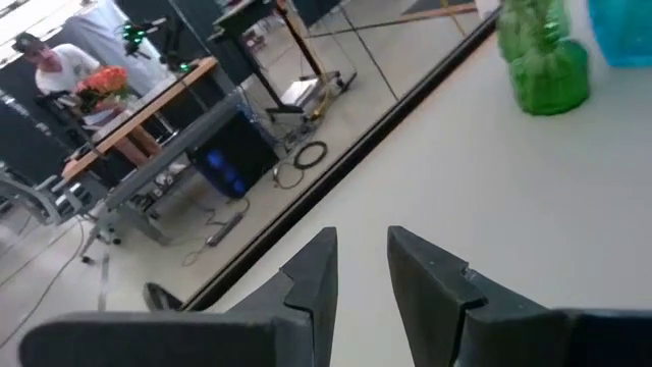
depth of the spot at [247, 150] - 265.7 centimeters
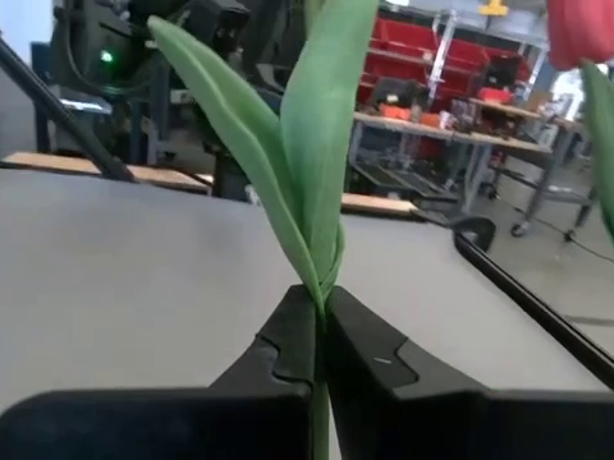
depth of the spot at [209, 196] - 63.2 centimeters
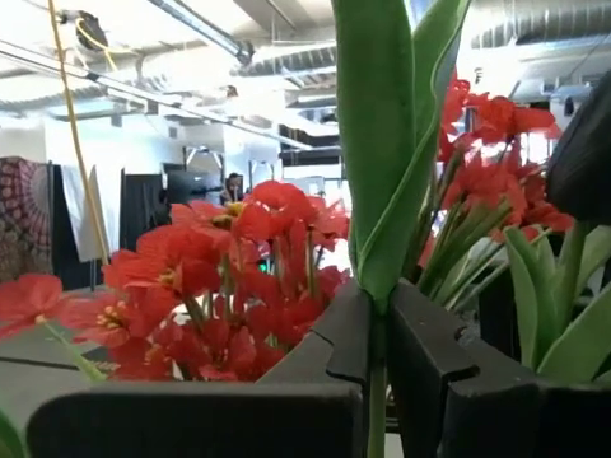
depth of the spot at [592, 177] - 10.9 centimeters
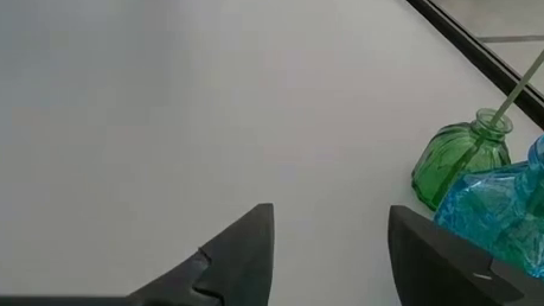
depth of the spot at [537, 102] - 40.4 centimeters
